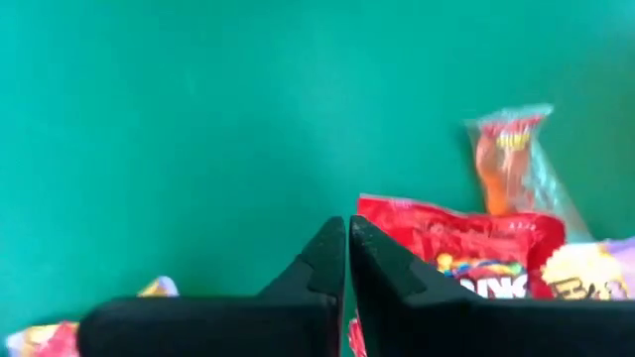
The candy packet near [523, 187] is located 9.0 cm from the end effector's fingertips.
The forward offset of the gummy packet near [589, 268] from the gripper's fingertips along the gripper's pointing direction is 0.8 cm.
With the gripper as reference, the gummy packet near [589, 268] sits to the right.
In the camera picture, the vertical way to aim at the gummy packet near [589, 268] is down.
